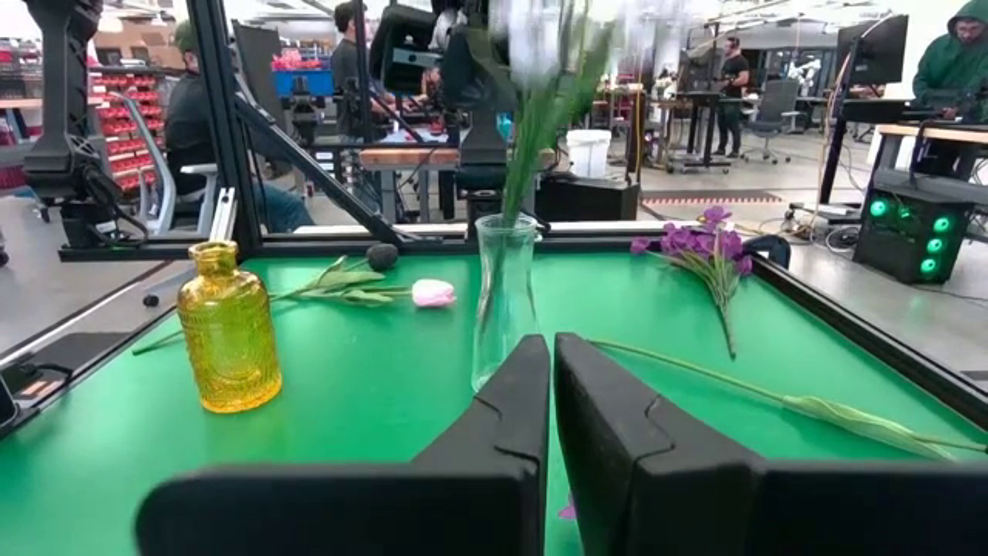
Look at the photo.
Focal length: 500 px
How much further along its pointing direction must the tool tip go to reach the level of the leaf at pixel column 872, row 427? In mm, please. 199 millimeters
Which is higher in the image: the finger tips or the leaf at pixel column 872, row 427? the finger tips
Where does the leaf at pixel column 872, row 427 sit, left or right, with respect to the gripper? right
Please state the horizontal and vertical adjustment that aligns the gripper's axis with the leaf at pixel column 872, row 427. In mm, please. right 263 millimeters, then down 172 millimeters
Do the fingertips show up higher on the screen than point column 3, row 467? yes
